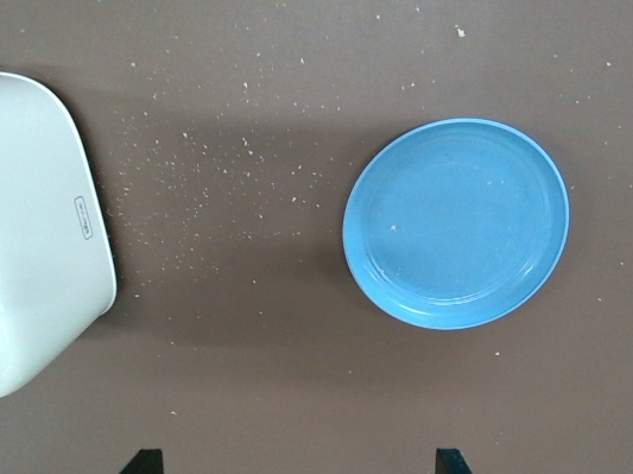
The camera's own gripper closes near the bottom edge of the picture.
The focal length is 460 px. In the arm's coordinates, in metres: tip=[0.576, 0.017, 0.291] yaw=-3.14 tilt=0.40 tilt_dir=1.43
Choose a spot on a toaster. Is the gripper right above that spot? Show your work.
Toaster: at (18, 232)
Where the gripper would land: (336, 203)
Offset right in the image ≈ -0.219 m
Offset up in the image ≈ 0.018 m (as if seen from straight overhead; perspective puts the point's pixel below the landing spot)
Image right, in the arm's axes = (cos(yaw), sin(yaw)) = (cos(-3.14), sin(-3.14)) = (-1.000, -0.002)
Image up, in the arm's axes = (-sin(yaw), cos(yaw)) = (0.002, -1.000)
Move = offset right × image right + offset up × image up = -0.219 × (-1.000, -0.002) + 0.018 × (0.002, -1.000) = (0.219, -0.018) m
New position = tip + move = (0.576, 0.017) + (0.219, -0.018) = (0.795, -0.001) m
Length of the move = √(0.219² + (-0.018)²) = 0.220 m
Lined up (within 0.02 m)? 0.220 ≥ 0.02, so no
